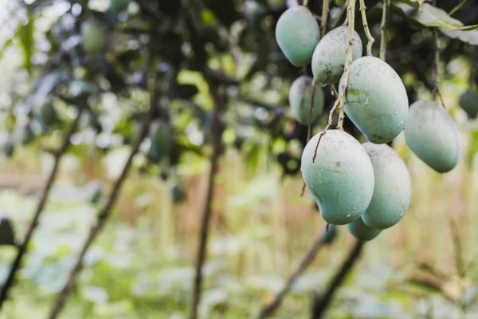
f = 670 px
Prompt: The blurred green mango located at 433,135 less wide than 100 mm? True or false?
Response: True

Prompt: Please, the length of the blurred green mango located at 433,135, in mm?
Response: Approx. 103 mm

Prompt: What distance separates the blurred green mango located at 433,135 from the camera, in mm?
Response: Approx. 898 mm

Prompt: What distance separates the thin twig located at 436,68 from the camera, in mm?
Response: Approx. 883 mm

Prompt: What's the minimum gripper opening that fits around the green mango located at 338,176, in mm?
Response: Approx. 78 mm

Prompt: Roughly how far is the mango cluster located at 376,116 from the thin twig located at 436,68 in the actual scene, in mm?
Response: Approx. 167 mm

